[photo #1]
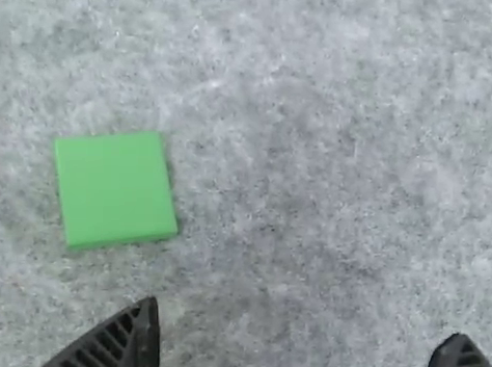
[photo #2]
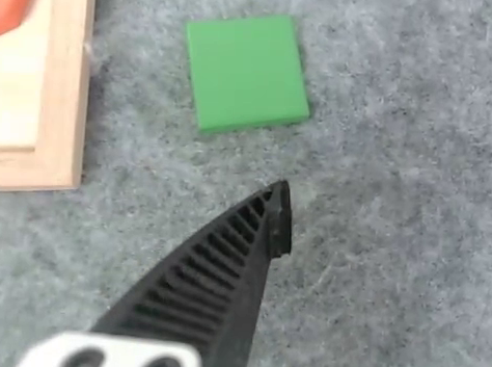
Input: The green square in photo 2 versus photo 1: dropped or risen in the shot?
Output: risen
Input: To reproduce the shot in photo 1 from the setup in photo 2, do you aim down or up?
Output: up
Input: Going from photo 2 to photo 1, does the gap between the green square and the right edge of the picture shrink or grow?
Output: grow
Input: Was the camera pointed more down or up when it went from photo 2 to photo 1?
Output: up
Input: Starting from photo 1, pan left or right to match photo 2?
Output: left
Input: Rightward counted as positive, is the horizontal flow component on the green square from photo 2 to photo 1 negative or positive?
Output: negative
